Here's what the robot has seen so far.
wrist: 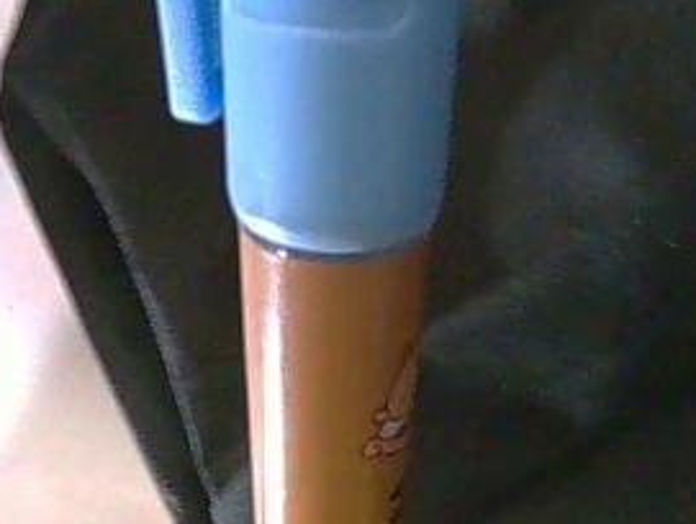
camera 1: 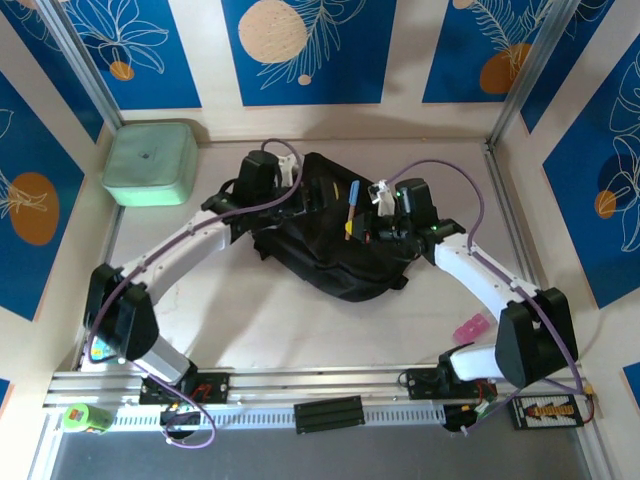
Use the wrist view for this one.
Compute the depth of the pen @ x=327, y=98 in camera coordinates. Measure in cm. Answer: Roughly 5.8 cm.
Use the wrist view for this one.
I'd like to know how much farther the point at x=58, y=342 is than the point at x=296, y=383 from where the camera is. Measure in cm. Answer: Roughly 35.9 cm.
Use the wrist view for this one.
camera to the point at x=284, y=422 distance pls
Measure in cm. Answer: Roughly 7.0 cm.
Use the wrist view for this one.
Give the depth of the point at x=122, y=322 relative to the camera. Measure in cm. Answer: Roughly 25.7 cm.
